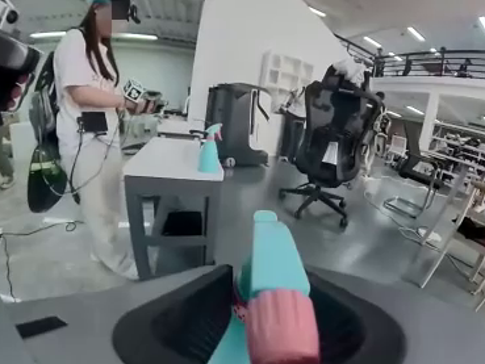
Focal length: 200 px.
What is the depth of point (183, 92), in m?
5.090
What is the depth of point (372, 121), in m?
1.272
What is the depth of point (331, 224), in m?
1.620
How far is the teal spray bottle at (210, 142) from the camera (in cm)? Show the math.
Physical size ~ 19.8 cm
Endpoints: (210, 126), (210, 172)
Size in the image = 172 - 126 = 46 px
Depth = focal length * physical size / size in the image = 200 * 19.8 / 46 = 86.1 cm
